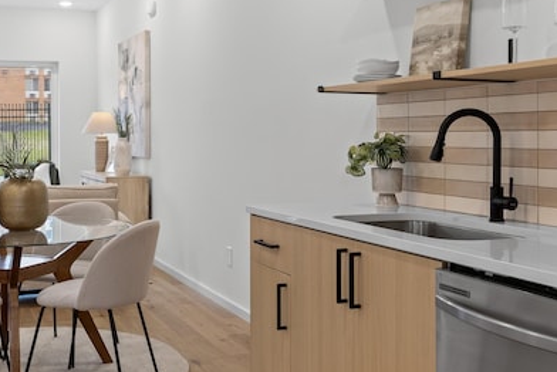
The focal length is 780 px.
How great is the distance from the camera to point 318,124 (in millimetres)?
3837

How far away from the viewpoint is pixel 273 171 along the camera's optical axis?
4356mm

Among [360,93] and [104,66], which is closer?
[360,93]

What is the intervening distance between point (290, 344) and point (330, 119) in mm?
1290

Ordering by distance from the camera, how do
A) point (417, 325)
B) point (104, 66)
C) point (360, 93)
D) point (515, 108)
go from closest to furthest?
point (417, 325) < point (515, 108) < point (360, 93) < point (104, 66)

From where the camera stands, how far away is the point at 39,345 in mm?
4133

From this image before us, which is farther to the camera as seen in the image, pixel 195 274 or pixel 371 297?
pixel 195 274

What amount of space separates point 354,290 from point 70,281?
174cm

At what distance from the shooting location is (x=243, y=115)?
15.6 ft

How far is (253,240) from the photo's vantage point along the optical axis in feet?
10.0

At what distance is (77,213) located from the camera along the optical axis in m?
4.37

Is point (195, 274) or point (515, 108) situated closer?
point (515, 108)

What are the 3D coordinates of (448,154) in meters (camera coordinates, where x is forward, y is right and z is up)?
(2.87, 0.62, 0.12)

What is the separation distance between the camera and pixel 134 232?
3.25 metres

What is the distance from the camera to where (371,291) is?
2.29m

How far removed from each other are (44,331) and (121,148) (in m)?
2.71

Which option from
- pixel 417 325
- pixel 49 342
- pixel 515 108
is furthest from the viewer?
pixel 49 342

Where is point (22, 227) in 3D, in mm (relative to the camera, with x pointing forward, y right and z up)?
(3380, -1126, -184)

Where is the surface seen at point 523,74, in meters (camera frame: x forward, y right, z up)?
(2.26, 0.71, 0.32)

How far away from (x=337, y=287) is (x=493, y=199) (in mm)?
566

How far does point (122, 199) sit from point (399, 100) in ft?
12.7

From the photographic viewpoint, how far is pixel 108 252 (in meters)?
3.21

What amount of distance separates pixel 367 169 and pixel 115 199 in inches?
93.3
